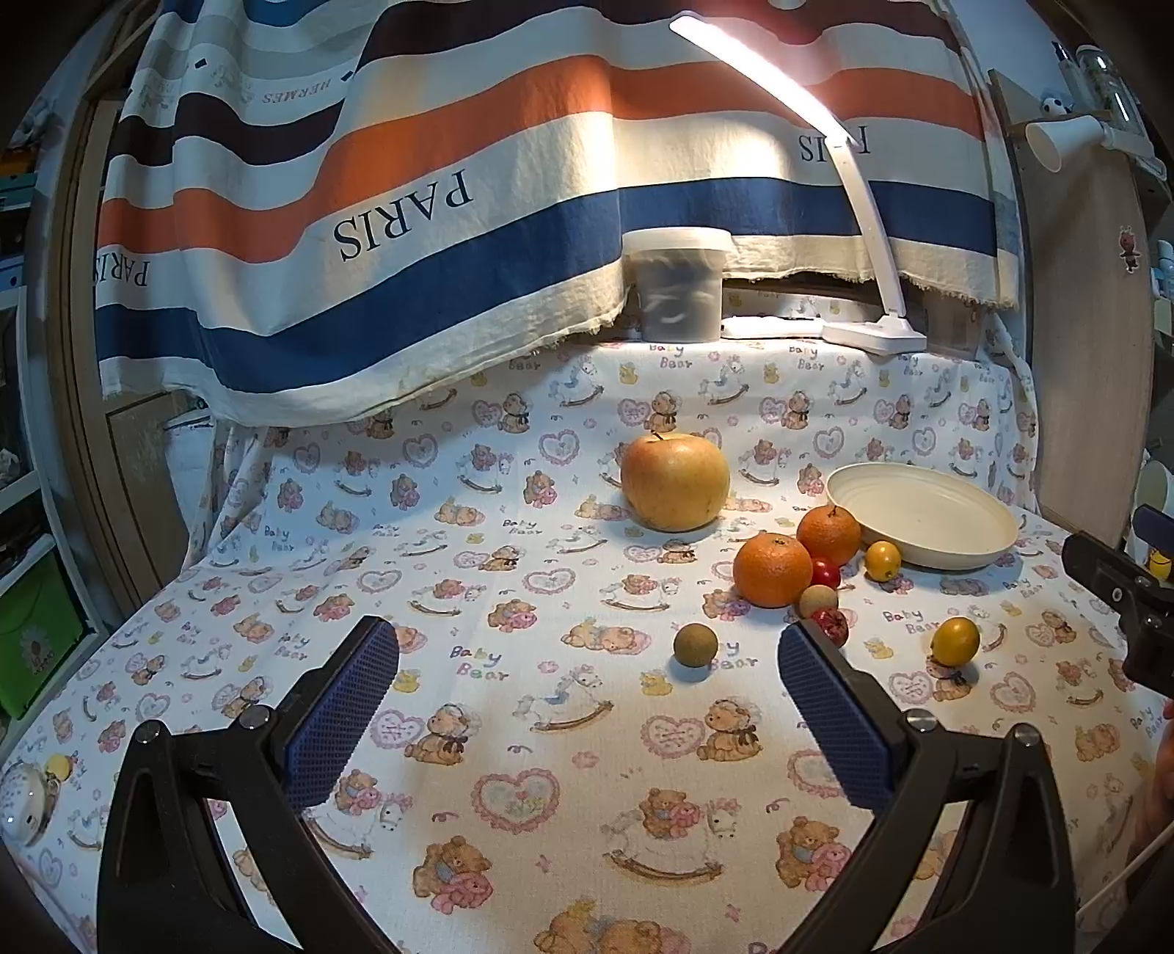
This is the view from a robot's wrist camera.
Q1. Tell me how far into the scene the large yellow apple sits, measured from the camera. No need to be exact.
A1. 328 millimeters

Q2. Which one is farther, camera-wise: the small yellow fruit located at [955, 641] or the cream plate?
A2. the cream plate

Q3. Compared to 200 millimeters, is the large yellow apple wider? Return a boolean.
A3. false

